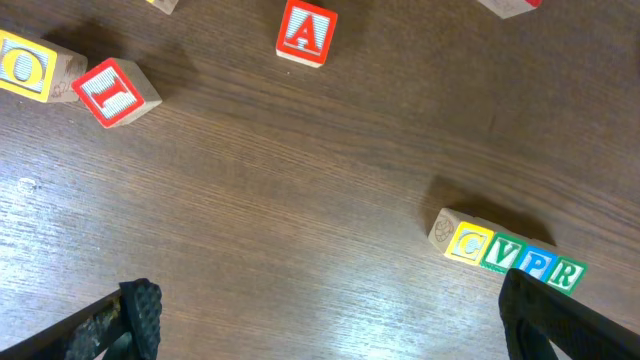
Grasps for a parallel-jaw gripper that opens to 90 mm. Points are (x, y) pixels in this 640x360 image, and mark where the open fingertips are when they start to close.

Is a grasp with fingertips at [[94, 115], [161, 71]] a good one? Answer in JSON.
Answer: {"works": true}

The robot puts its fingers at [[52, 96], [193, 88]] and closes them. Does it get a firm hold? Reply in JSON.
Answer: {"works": false, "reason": "blocked"}

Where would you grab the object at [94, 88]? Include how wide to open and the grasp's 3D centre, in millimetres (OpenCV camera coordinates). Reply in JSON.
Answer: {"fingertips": [[114, 156], [134, 22]], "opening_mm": 87, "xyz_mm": [-126, -57, 207]}

